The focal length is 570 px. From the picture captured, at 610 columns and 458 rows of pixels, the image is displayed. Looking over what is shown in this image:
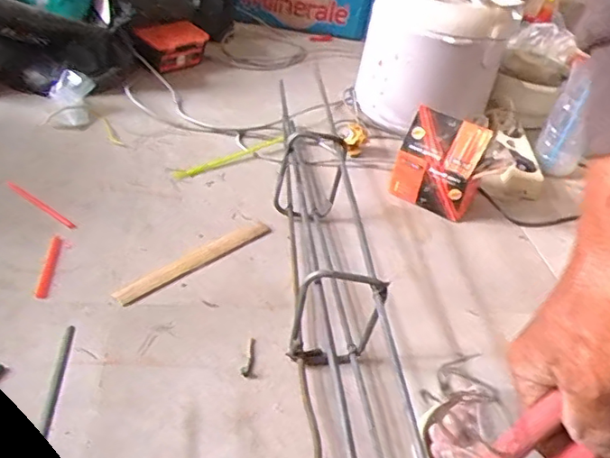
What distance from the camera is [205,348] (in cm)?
62.4

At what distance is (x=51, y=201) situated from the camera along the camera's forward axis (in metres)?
0.786

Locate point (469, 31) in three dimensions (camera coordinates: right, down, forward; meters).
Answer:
(0.288, -0.346, 0.994)

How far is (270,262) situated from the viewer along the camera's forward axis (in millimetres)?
755

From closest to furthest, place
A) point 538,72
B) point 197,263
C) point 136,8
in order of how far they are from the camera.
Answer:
point 197,263
point 136,8
point 538,72

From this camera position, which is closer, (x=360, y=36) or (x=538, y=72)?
(x=538, y=72)

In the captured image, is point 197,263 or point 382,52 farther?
point 382,52

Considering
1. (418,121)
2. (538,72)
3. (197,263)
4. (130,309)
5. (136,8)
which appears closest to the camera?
(130,309)

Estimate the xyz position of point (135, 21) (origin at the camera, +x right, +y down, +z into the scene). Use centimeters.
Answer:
(-32.4, -39.8, 108.7)

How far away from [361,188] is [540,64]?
59.5 centimetres

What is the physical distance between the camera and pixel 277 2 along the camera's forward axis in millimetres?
1577

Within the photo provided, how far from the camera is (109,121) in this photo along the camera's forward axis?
956 millimetres

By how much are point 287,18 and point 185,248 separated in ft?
3.427

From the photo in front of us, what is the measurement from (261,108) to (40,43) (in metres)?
0.410

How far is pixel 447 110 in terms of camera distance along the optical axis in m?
1.080

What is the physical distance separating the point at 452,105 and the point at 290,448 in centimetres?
75.7

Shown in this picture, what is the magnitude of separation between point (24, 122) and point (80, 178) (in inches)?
7.89

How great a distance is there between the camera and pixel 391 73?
41.47 inches

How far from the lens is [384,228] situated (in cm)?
87.3

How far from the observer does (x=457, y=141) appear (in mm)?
864

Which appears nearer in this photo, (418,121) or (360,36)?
(418,121)

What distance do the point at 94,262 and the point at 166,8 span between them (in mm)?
780

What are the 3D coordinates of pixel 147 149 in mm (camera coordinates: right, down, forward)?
(-259, -131, 934)
